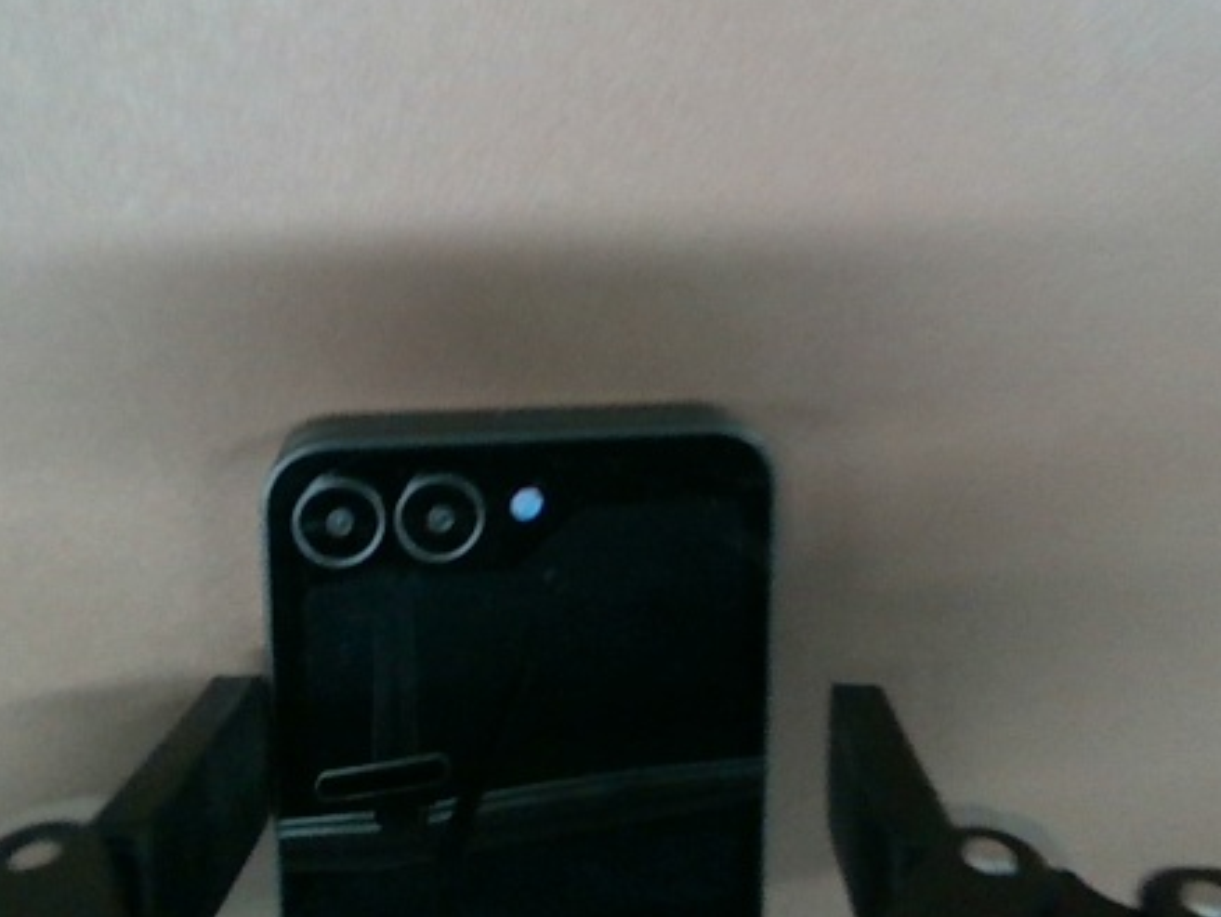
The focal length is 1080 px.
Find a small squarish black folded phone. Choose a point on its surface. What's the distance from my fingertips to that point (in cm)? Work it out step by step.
Where the fingertips would meet: at (548, 718), depth ≈ 16.4 cm
Small squarish black folded phone: at (528, 689), depth ≈ 14.9 cm
Forward = object depth - fingertip depth = 14.9 - 16.4 = -1.5 cm
Right of the fingertips ≈ -0.2 cm
Down from the fingertips ≈ -1.0 cm
Distance = √(forward² + right² + down²) = √((-1.5)² + (-0.2)² + (-1.0)²) = 1.8 cm
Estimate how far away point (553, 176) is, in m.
0.153
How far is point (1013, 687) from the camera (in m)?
0.181
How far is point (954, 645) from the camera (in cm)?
17.7
